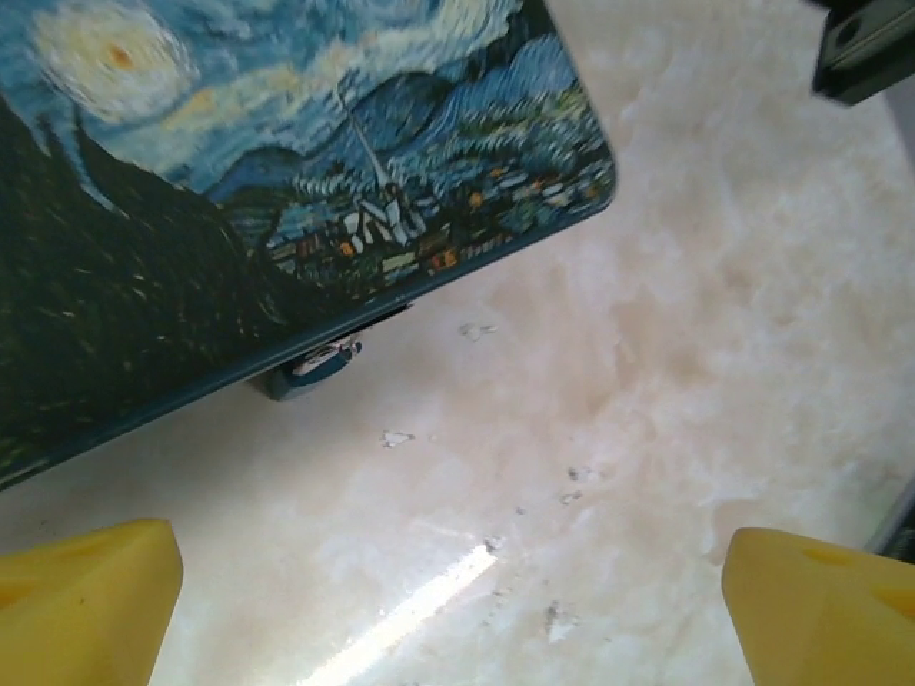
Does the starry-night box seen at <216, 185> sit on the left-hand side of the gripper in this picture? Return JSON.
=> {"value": true}
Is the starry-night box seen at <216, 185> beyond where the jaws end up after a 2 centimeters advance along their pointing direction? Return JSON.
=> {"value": true}
